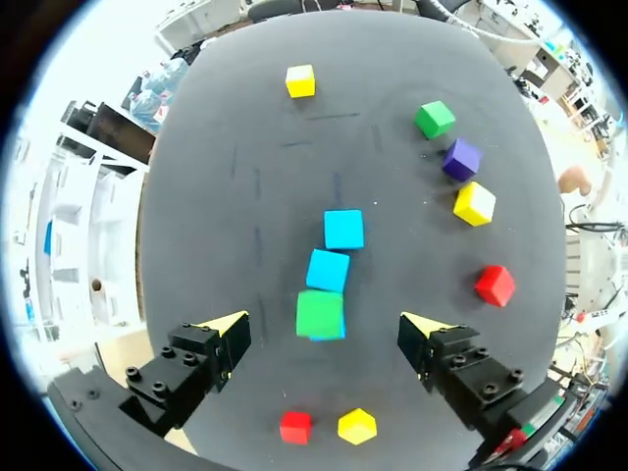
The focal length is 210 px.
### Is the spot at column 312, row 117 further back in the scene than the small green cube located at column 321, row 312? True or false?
true

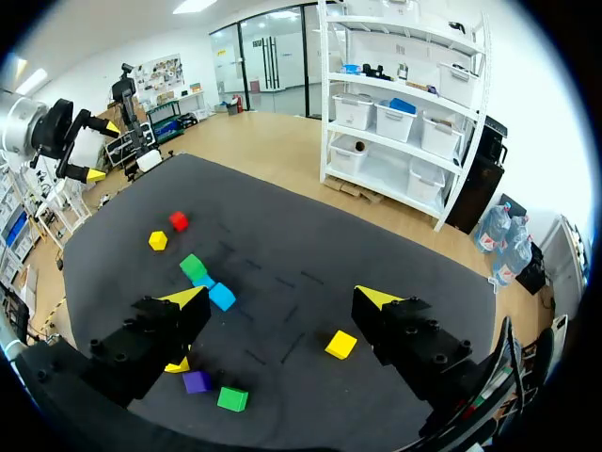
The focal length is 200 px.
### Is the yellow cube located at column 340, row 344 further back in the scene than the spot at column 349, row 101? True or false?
false

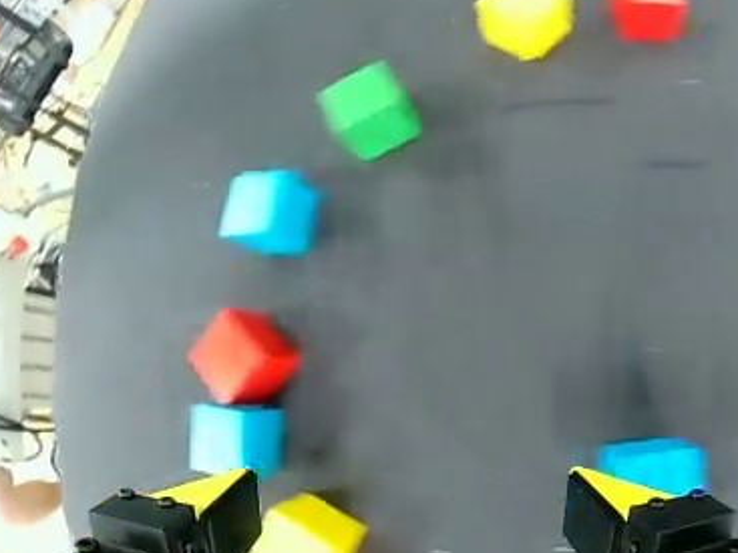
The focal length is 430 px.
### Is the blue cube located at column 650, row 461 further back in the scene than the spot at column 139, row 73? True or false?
false

